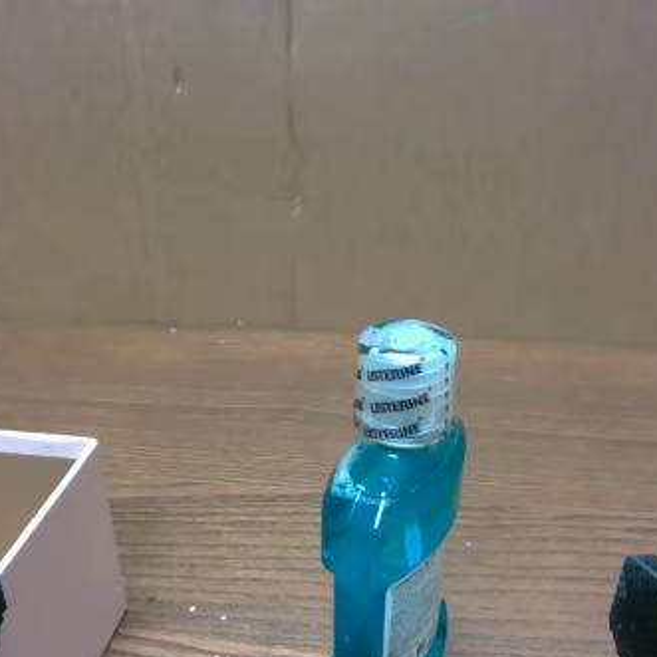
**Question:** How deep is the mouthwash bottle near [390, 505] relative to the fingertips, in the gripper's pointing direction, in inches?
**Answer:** ~3.5 inches.

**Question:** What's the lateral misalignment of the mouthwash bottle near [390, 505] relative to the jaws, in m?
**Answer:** 0.028 metres to the right.

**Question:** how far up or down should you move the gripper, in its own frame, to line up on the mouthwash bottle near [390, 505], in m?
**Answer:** 0.052 metres down.

